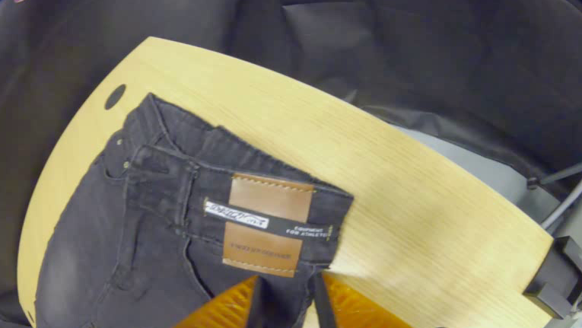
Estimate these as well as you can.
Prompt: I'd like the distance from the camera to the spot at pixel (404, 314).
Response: 11.1 cm

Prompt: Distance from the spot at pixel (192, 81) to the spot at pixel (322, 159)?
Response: 19.5 cm

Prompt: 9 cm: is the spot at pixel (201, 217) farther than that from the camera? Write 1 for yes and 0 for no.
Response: 1

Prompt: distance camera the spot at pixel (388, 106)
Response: 85.8 cm

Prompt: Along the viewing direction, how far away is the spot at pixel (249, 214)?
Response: 13.9 cm

